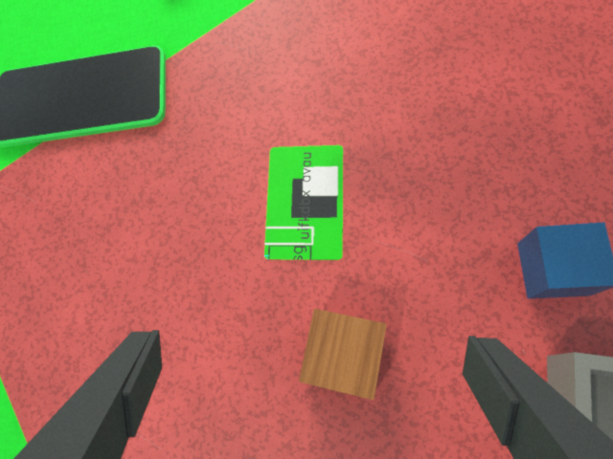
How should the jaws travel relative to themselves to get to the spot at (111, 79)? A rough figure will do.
left by 6 inches / up by 3 inches / forward by 11 inches
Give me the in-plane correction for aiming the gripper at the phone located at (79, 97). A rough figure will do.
left by 7 inches / up by 2 inches
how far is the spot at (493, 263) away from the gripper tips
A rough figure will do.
8 inches
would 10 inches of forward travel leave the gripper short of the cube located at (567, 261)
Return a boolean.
false
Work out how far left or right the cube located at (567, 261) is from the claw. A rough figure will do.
right by 6 inches
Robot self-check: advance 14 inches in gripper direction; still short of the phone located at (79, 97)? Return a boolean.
false
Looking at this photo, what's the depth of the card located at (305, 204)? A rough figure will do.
13 inches
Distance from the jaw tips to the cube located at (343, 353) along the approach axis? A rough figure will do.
4 inches
